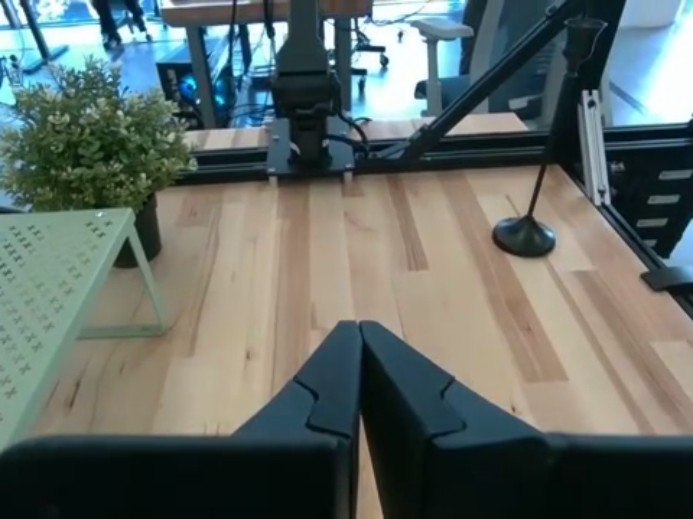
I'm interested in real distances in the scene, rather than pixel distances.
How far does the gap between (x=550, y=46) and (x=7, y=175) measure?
1.626 metres

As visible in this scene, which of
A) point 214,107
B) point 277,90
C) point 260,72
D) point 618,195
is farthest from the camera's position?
point 260,72

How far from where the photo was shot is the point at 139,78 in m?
3.344

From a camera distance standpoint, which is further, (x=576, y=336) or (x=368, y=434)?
(x=576, y=336)

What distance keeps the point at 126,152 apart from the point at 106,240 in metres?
0.126

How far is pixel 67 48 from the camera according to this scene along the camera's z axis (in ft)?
12.863

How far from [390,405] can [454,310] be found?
43.4cm

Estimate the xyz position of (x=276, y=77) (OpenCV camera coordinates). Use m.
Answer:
(-0.094, -0.243, 0.619)

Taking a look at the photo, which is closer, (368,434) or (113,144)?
(368,434)

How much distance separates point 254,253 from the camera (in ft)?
1.903

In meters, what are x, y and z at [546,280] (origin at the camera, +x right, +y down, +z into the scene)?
(0.220, 0.023, 0.529)

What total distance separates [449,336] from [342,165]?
334 millimetres

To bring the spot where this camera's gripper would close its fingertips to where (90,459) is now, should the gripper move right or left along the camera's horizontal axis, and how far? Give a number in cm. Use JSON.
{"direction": "left", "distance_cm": 2.3}

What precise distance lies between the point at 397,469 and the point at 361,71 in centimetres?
379.2

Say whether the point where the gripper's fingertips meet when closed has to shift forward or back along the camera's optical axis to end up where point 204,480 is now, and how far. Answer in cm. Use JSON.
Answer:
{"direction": "back", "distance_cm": 7.5}

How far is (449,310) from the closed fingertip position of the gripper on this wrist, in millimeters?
401

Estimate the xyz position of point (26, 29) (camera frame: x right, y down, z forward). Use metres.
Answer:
(-2.794, -2.013, 3.901)

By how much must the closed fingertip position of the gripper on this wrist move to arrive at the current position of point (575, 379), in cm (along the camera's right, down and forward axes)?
(19.9, 8.7, 31.6)

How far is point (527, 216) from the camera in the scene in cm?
57.3

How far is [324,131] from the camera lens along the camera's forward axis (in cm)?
67.2

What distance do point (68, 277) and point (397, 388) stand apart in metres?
0.330

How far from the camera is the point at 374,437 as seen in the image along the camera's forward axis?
0.291 feet

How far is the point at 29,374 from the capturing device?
0.260 metres

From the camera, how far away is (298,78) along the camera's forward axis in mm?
614

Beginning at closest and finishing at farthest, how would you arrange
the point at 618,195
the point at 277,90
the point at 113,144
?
the point at 113,144 → the point at 277,90 → the point at 618,195

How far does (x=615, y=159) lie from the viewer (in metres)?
0.738

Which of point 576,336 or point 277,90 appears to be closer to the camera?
point 576,336
